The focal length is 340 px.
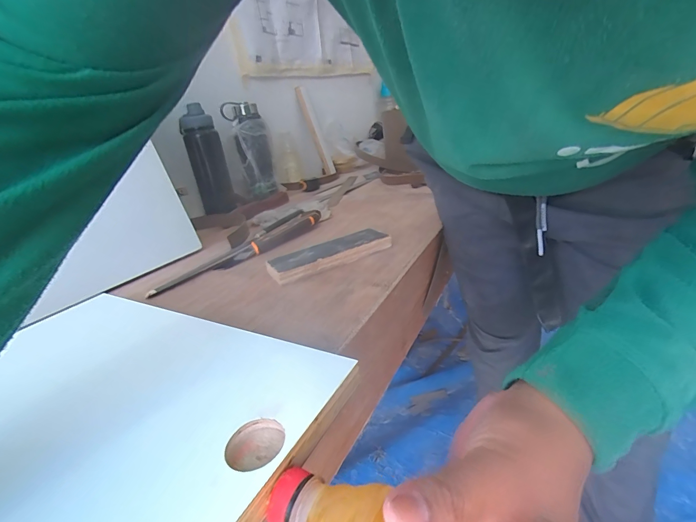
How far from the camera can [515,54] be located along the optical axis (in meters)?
0.186

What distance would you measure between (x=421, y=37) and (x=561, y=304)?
419mm

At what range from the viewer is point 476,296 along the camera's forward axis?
2.009ft

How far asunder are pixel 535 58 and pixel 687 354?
183mm

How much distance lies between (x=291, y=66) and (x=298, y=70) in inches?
2.18

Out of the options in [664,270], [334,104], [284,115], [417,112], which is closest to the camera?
[664,270]

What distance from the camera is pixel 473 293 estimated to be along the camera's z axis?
24.06 inches

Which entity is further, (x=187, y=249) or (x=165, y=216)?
(x=187, y=249)

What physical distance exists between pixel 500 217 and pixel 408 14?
1.124 feet

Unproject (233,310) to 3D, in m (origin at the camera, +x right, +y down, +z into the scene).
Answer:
(-0.135, 0.059, 0.408)

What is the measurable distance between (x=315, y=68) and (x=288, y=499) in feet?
4.141

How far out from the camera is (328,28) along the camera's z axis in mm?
1226

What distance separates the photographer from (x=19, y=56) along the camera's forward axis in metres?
0.159

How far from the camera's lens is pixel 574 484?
0.568 ft

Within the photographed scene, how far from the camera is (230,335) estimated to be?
1.120 feet

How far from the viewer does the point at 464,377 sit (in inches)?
43.04

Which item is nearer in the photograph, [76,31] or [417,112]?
[76,31]

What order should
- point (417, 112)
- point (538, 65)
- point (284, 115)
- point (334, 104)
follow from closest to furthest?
point (538, 65), point (417, 112), point (284, 115), point (334, 104)

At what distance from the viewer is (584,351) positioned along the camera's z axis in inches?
8.17

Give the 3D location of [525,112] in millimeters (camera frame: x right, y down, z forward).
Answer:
(107, -89, 207)

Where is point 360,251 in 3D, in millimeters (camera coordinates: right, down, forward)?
(18, -13, 488)

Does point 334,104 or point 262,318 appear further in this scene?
point 334,104

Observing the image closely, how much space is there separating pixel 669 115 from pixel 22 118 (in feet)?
1.071
